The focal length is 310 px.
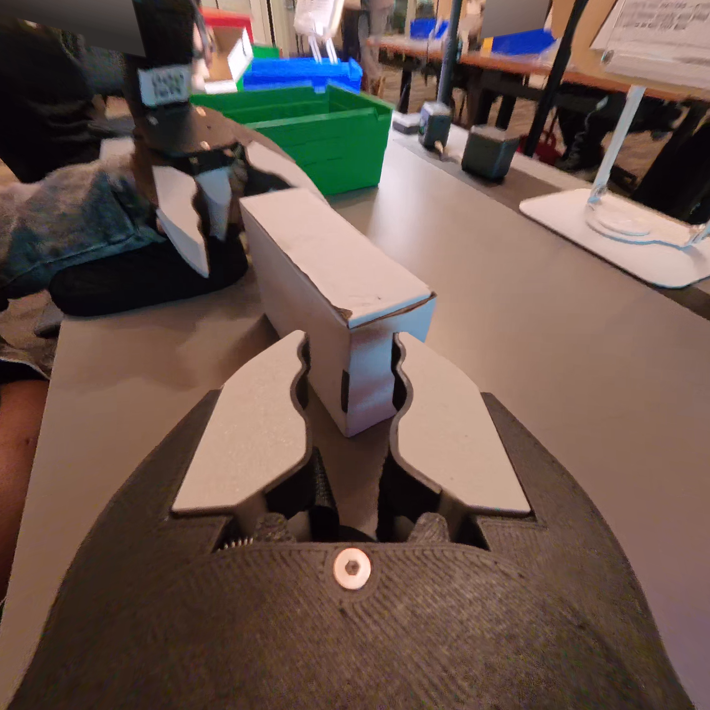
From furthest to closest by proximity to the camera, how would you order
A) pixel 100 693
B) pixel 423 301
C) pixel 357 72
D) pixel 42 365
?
pixel 357 72
pixel 42 365
pixel 423 301
pixel 100 693

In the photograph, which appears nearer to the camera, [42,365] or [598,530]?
[598,530]

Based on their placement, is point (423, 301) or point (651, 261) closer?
point (423, 301)

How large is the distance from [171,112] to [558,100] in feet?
6.307

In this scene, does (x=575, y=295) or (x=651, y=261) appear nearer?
(x=575, y=295)

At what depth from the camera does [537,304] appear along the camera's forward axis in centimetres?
31.8

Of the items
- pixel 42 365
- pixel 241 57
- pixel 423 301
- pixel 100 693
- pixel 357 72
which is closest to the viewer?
pixel 100 693

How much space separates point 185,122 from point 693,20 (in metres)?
0.475

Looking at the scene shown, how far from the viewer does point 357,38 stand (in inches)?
114.49

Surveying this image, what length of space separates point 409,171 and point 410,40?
2960 mm

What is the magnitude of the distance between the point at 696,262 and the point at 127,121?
111.9 centimetres

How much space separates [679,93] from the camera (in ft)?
1.017

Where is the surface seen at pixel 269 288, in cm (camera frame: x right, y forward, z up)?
(-6.5, 23.6, 5.1)

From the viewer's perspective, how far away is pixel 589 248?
38.3cm

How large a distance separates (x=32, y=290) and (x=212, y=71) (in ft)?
3.241

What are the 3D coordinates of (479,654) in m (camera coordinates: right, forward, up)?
(0.017, 0.041, -0.040)

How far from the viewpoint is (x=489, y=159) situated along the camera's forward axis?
20.10 inches

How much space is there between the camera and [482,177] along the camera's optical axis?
0.540 metres

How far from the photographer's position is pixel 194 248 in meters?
0.216

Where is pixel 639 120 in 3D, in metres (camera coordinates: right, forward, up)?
(1.220, 1.341, 1.009)

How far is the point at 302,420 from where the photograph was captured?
82 mm

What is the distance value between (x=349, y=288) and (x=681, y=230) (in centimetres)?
52.3

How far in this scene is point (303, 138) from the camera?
1.298ft
